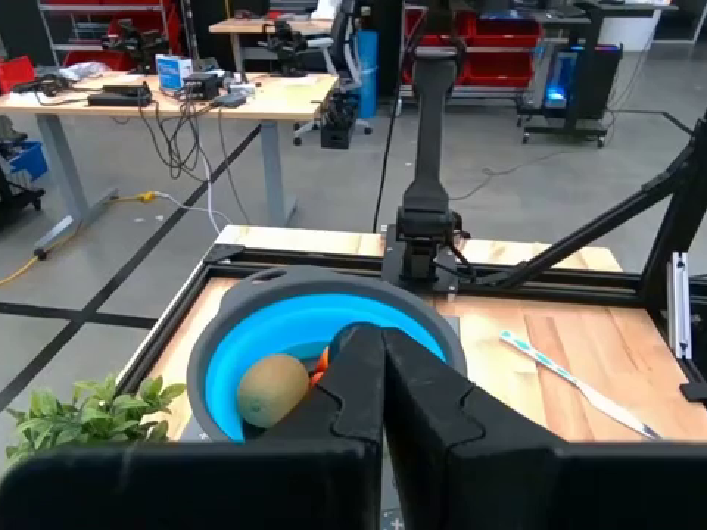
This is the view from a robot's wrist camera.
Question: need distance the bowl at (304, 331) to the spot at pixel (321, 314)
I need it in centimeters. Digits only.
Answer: 2

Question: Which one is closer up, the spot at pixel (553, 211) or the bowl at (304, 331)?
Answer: bowl at (304, 331)

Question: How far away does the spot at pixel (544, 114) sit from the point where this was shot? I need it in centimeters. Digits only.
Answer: 413

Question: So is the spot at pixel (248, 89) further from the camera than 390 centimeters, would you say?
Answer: no

